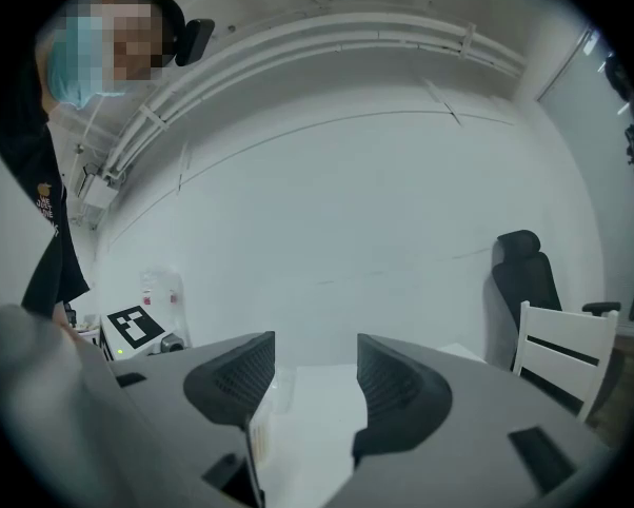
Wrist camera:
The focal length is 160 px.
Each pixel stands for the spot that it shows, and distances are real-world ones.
The vector from point [433, 174] to point [320, 285] has a length of 922 mm.
From where the picture was taken, point [433, 174] is about 753 mm away.
Relative to the camera, point [369, 179] sits at a depth of 825 mm.
